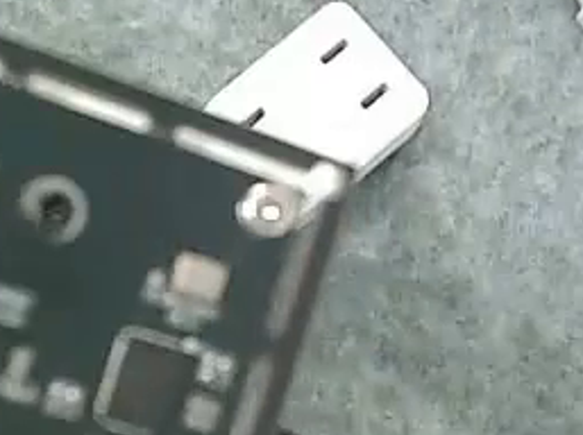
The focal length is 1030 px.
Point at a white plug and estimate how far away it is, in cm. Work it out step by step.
Location: (330, 91)
Endpoints: (270, 49), (375, 165)
Size in the image = sqrt((375 - 270)^2 + (165 - 49)^2) = 156 px
Actual size ≈ 3.2 cm
Depth = focal length * actual size / size in the image = 1030 * 3.2 / 156 = 21.1 cm
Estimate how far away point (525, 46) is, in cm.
23.0
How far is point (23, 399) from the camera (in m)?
0.08
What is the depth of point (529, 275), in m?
0.22
